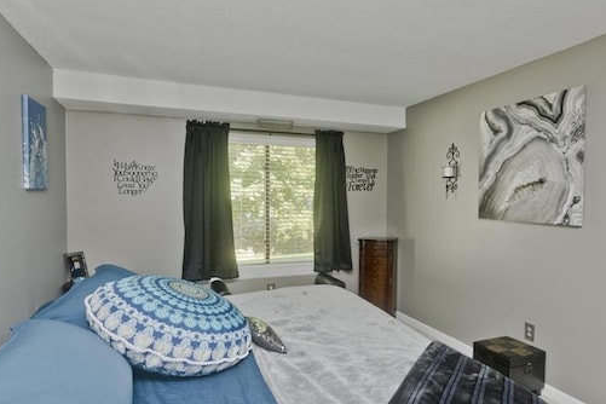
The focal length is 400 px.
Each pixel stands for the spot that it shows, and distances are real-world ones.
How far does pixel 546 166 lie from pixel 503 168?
0.38m

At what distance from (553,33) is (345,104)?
2.09 metres

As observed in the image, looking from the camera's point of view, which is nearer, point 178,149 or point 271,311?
point 271,311

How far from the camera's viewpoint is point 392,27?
240 centimetres

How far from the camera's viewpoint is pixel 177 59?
3060mm

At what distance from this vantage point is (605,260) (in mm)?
2411

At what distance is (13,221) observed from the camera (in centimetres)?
239

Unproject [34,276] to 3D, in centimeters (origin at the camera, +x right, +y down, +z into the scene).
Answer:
(-173, 49, 273)

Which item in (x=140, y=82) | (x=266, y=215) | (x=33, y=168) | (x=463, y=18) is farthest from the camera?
(x=266, y=215)

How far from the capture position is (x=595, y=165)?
97.8 inches

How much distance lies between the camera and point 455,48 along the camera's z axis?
2.72 m

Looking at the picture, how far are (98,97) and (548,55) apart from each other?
3463 millimetres

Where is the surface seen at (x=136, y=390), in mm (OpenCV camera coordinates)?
(-602, 684, 1481)

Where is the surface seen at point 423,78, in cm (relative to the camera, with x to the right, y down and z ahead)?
(102, -104, 336)

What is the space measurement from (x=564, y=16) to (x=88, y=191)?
3903 millimetres

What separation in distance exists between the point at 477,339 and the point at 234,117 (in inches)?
121

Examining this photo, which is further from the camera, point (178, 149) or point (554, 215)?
point (178, 149)

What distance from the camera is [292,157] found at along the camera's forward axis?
15.0 ft

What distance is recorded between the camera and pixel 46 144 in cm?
306

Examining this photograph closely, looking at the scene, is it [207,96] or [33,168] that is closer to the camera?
[33,168]

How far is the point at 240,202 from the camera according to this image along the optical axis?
4364 millimetres

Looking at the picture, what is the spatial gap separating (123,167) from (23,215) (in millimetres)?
1448

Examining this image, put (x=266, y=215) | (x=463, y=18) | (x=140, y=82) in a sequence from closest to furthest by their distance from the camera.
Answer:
(x=463, y=18)
(x=140, y=82)
(x=266, y=215)
